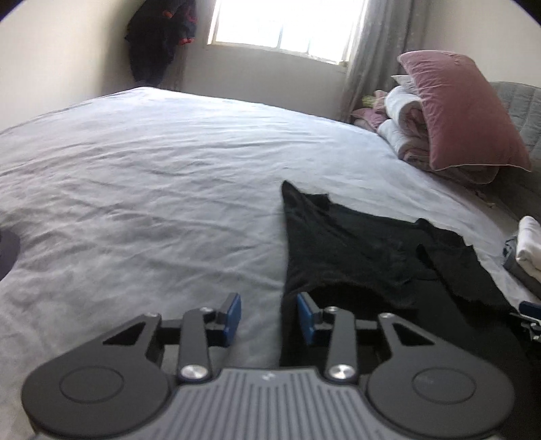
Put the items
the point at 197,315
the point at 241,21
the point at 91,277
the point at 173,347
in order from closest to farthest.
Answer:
the point at 197,315 < the point at 173,347 < the point at 91,277 < the point at 241,21

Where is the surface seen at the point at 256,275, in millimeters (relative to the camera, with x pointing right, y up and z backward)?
(-10, -30, -205)

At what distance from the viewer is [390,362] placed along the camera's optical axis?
6.0cm

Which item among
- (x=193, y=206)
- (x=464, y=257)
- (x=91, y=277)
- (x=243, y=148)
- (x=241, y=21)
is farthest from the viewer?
(x=241, y=21)

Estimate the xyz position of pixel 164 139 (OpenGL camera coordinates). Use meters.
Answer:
(-0.214, 0.204, -0.464)

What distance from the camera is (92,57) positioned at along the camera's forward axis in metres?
1.212

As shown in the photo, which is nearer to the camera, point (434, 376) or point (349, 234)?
point (434, 376)

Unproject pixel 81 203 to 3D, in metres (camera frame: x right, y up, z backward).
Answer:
(-0.217, 0.040, -0.234)

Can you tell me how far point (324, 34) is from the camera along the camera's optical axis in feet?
6.126

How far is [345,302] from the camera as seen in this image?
0.621 feet

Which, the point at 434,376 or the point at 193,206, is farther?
the point at 193,206

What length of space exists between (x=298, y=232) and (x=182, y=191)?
0.504 ft

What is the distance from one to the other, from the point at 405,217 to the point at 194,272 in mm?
344

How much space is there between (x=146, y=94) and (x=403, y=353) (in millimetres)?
1496

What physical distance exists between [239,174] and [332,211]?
0.146 m

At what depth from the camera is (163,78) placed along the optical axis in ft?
6.101

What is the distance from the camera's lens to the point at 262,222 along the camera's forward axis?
274 mm

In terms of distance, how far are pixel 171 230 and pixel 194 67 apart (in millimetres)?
2529

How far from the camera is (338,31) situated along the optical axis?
1.830 metres

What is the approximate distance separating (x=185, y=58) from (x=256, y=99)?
2.856 ft

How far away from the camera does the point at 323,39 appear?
1.903 metres

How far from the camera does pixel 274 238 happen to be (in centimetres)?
25.3

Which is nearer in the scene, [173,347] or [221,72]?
[173,347]
